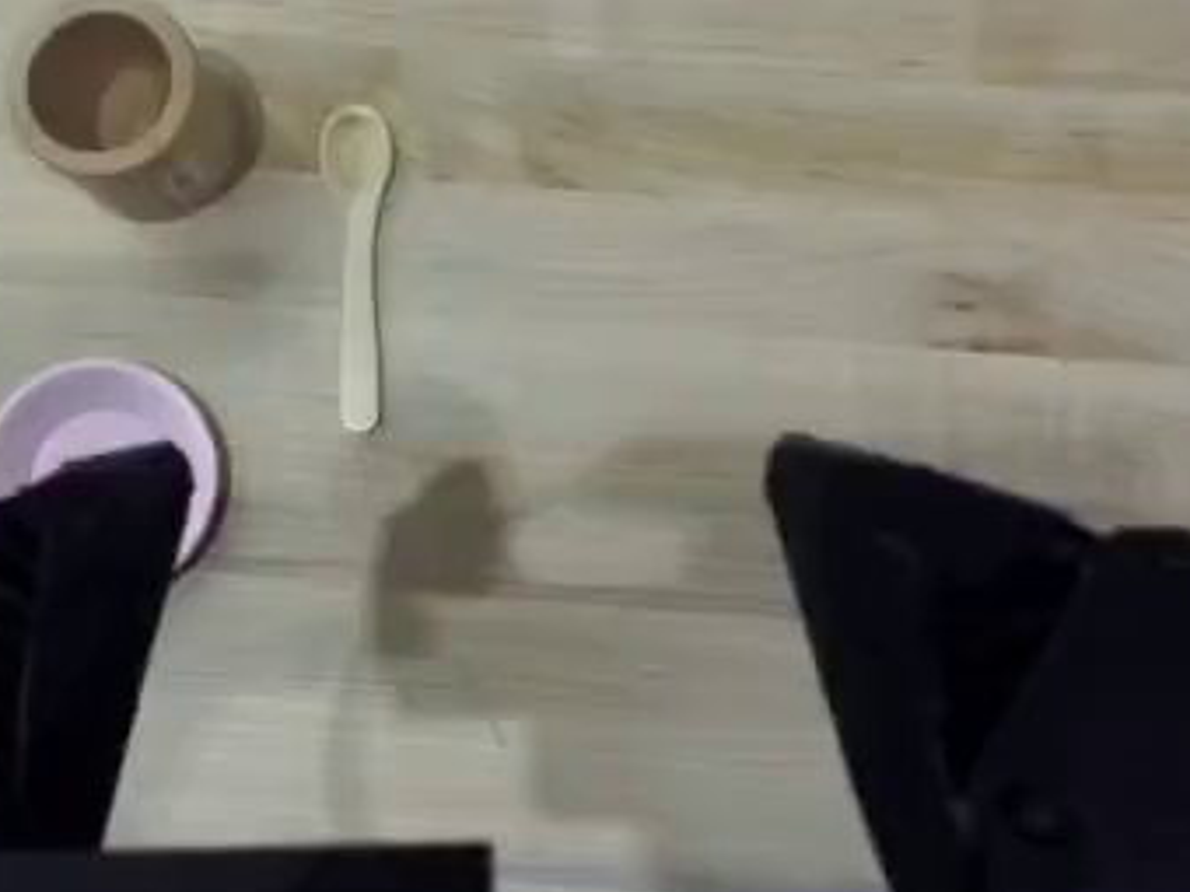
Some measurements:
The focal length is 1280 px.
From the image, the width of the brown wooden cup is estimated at 7.5 cm.
